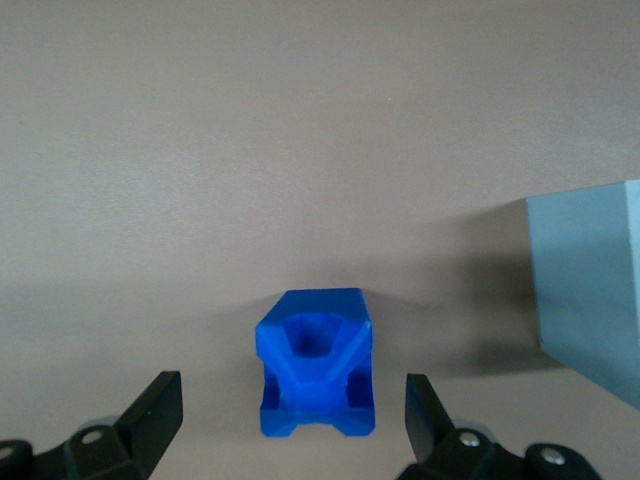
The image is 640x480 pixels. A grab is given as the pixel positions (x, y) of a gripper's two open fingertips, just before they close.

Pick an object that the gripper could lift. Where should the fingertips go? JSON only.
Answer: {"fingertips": [[243, 358], [393, 355]]}

